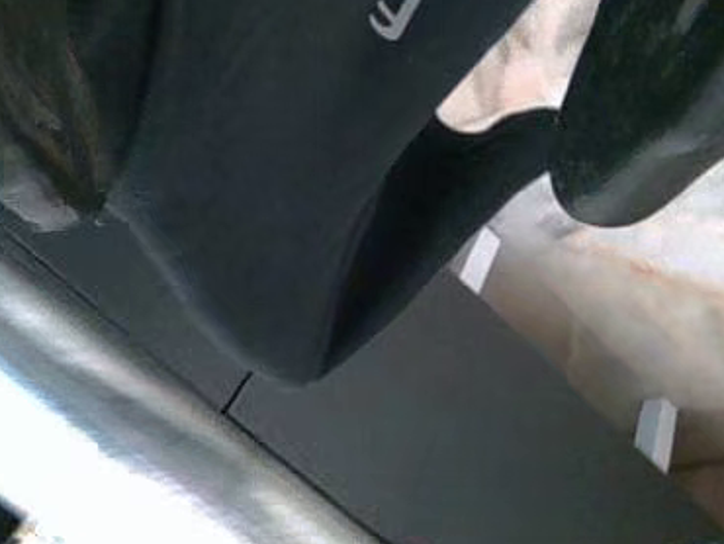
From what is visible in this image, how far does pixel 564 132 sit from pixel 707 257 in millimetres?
996

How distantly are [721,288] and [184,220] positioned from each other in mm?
1028

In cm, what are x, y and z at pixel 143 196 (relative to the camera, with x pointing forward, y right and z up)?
(11.2, -3.2, 1.1)

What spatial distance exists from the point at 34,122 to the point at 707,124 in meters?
0.06

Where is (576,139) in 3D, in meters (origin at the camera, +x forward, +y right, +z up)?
(0.092, 0.025, 0.015)

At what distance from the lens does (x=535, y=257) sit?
1131 millimetres

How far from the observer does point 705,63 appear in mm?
68

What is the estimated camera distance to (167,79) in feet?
0.35

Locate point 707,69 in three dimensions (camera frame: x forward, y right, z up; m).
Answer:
(0.068, 0.030, 0.017)

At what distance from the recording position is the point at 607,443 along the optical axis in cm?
92.3

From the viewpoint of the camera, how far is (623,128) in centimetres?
8.1

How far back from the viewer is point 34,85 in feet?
0.24

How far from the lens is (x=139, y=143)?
107 millimetres

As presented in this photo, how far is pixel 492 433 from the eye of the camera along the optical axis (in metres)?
0.83

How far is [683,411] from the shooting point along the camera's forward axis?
1.21 meters
